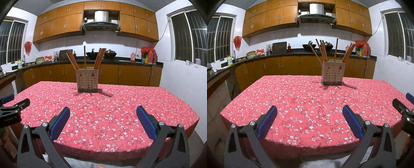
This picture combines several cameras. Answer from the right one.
Out of the dark kitchen counter located at (284, 53) and the point at (282, 119), the one further from the camera is the dark kitchen counter located at (284, 53).
Out of the table located at (305, 100) and the point at (286, 143), the one further from the camera is the table located at (305, 100).
Out of the beige perforated utensil holder located at (333, 74) and the point at (338, 114), the one further from the camera is the beige perforated utensil holder located at (333, 74).
Out of the point at (363, 125) and the point at (254, 56), the one further from the camera is the point at (254, 56).
Out of the point at (311, 45) and the point at (294, 86), the one further from the camera is the point at (311, 45).
As the crow flies, the beige perforated utensil holder located at (333, 74) to the table located at (305, 100) is 22.1 cm.
